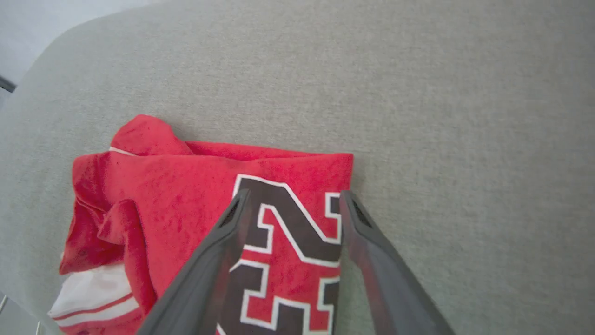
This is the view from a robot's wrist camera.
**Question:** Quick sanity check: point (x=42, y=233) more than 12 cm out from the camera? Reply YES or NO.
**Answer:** YES.

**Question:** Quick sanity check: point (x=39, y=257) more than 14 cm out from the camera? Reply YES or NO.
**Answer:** YES.

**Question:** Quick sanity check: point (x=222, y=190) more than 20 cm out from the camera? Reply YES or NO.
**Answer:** NO.

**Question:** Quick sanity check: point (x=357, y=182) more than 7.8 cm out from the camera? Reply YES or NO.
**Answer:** YES.

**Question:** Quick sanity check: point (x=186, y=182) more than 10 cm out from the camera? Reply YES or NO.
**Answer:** YES.

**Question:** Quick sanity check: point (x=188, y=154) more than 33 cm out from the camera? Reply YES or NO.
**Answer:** NO.

